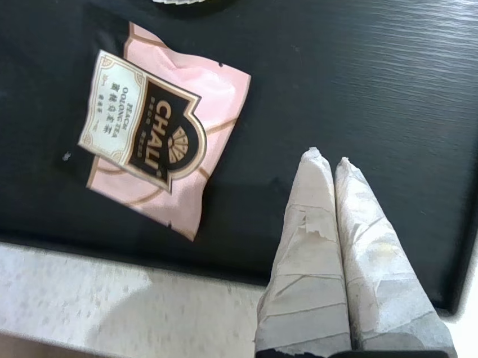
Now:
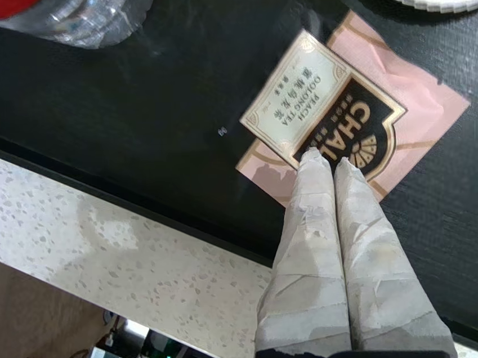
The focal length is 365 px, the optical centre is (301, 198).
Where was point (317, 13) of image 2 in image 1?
[107, 32]
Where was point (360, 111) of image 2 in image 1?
[163, 109]
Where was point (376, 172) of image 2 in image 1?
[199, 159]
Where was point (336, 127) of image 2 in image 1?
[152, 128]
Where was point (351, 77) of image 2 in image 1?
[148, 81]
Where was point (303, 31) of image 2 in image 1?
[100, 51]
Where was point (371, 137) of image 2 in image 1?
[179, 129]
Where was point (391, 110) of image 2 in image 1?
[186, 101]
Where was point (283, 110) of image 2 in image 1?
[110, 124]
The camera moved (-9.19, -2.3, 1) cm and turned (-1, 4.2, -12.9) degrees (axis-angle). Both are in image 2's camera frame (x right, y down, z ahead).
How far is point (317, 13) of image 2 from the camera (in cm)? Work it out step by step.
Match in image 1: (107, 32)
Lens distortion: small
With the camera's turn undone = (107, 32) rotated by (1, -4.2, 12.9) degrees = (115, -27)
Disparity in x = 115 - 317 = -202 px
Pixels from centre = 115 - 301 = -186 px
Depth = (focal length × move right - pixels from centre × move ahead) / disparity = (365 × (-9.19) - (-186) × 1) / (-202) = (-3354.35 - (-186)) / (-202) = -3168.35 / (-202) = 15.7 cm
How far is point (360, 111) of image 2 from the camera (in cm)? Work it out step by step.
Match in image 1: (163, 109)
Lens distortion: small
With the camera's turn undone = (163, 109) rotated by (1, -4.2, 12.9) degrees = (156, 67)
Disparity in x = 156 - 360 = -204 px
Pixels from centre = 156 - 301 = -145 px
Depth = (focal length × move right - pixels from centre × move ahead) / disparity = (365 × (-9.19) - (-145) × 1) / (-204) = (-3354.35 - (-145)) / (-204) = -3209.35 / (-204) = 15.7 cm
